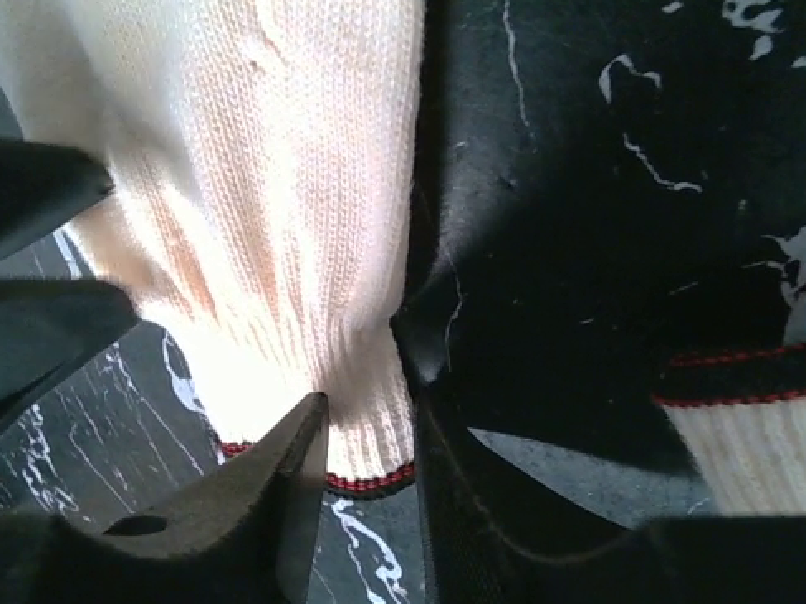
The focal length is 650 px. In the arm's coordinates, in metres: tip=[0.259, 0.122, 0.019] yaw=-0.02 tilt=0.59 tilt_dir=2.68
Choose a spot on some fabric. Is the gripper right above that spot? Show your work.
Fabric: at (227, 57)
Spot straight below the gripper: (371, 405)
Offset right in the picture ≈ -0.028 m
Offset up in the picture ≈ 0.073 m
Picture right, in the arm's axes = (cos(yaw), sin(yaw)) = (cos(-0.02), sin(-0.02)) = (1.000, -0.020)
Picture up, in the arm's axes = (-sin(yaw), cos(yaw)) = (0.020, 1.000)
Move = offset right × picture right + offset up × picture up = -0.028 × (1.000, -0.020) + 0.073 × (0.020, 1.000) = (-0.027, 0.074) m
Target = tip + move = (0.259, 0.122) + (-0.027, 0.074) = (0.232, 0.196) m
Distance to move = √((-0.027)² + 0.074²) = 0.079 m
Lined up (within 0.02 m)? 0.079 ≥ 0.02, so no
